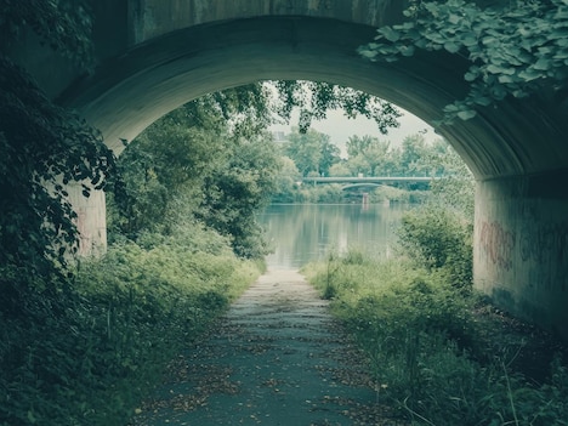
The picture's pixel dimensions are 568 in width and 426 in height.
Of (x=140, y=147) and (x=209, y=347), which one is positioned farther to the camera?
(x=140, y=147)

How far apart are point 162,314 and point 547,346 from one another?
18.2 ft

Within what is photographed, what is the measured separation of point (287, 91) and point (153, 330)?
8.29 metres

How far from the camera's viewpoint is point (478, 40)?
19.3ft

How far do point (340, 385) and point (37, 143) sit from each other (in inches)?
152

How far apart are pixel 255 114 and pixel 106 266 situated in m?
7.22

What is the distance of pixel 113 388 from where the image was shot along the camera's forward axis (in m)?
6.40

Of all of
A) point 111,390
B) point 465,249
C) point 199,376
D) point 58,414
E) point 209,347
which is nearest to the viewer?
point 58,414

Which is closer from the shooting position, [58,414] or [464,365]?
[58,414]

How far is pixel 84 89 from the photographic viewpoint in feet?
30.8

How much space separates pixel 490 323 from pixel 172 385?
6.44 m

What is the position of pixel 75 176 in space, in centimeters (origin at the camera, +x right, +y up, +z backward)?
(-194, 34, -642)

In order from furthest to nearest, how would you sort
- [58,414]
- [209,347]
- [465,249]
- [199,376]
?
[465,249]
[209,347]
[199,376]
[58,414]

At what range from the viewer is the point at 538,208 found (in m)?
10.9

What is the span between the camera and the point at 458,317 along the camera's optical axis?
9.72 m

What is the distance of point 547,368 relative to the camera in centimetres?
887

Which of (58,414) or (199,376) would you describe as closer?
(58,414)

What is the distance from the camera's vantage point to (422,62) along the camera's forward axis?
930cm

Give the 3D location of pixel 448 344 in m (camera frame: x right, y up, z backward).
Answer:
(1.99, -1.58, -8.34)

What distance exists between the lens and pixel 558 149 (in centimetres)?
969

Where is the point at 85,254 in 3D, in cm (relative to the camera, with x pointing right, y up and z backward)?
(-355, -74, -1233)

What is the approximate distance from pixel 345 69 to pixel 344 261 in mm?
9968

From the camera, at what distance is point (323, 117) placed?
52.9 ft
